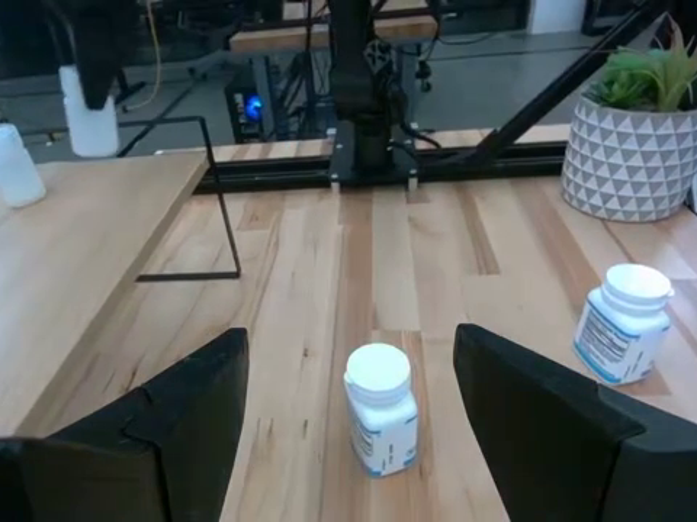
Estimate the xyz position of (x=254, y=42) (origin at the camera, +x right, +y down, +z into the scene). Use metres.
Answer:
(-0.373, -0.863, 1.834)

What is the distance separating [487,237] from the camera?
0.56 metres

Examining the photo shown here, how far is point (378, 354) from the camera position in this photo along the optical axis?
301 millimetres

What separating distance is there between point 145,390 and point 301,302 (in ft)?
1.34

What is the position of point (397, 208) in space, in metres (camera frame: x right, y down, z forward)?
(0.061, -0.069, 0.624)

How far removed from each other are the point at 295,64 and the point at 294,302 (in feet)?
8.19

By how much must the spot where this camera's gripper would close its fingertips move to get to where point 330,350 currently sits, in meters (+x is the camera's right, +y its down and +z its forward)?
(-0.017, 0.060, 0.312)

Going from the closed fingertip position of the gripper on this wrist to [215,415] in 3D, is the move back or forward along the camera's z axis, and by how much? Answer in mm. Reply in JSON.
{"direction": "back", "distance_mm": 31}

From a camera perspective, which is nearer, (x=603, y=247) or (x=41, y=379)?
(x=41, y=379)

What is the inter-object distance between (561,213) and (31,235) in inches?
21.88

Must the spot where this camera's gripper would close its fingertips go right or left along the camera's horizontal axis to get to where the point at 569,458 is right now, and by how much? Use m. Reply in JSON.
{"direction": "right", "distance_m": 0.031}

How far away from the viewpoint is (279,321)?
1.495 ft

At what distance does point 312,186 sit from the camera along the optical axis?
27.06 inches

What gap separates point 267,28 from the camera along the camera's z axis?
1914mm

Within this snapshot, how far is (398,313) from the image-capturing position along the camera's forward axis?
456 mm

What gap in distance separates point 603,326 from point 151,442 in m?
0.38

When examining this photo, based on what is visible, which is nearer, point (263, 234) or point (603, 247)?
point (603, 247)

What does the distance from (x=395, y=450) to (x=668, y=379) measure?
229 mm

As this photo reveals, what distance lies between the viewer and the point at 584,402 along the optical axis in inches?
2.76

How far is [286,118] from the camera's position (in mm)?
2659

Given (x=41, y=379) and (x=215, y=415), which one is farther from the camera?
(x=41, y=379)

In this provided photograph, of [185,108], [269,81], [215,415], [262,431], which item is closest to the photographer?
[215,415]

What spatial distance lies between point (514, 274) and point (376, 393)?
0.27 metres

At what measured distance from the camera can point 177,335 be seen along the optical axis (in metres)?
0.45

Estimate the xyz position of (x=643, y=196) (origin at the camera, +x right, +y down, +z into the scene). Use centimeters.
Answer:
(32.1, -7.0, 54.1)

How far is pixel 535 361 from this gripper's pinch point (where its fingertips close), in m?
0.04

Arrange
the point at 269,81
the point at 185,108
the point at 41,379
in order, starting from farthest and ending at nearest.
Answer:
the point at 185,108 → the point at 269,81 → the point at 41,379
